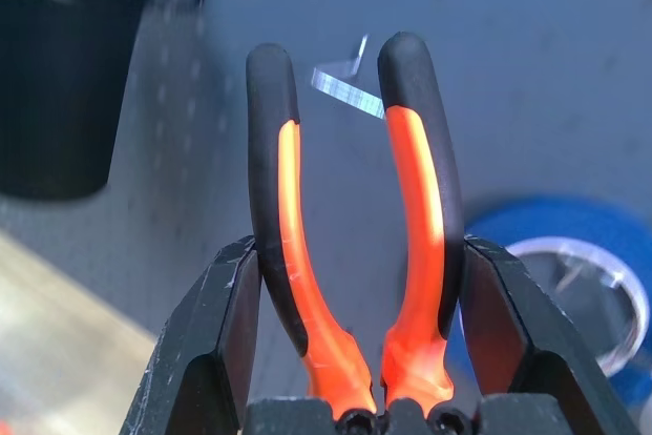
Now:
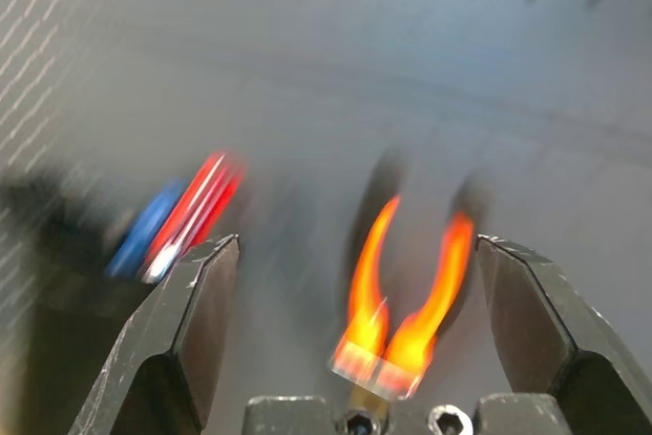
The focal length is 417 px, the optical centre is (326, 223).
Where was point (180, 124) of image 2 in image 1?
out of view
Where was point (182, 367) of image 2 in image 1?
on the gripper
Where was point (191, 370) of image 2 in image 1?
on the gripper
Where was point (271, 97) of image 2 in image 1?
out of view
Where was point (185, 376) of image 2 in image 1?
on the gripper
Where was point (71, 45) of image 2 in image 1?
out of view
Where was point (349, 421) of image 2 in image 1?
on the gripper
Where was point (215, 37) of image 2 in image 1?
out of view
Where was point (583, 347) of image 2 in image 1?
on the gripper
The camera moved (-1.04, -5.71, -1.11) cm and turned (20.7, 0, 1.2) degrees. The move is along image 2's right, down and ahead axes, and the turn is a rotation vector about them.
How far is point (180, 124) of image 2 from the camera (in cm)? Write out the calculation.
Same point in image 1: out of view, so can't triangulate
Depth ≈ 28.5 cm
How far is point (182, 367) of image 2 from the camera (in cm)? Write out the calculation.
Same point in image 1: it moves with the camera, so can't triangulate
Depth ≈ 8.0 cm
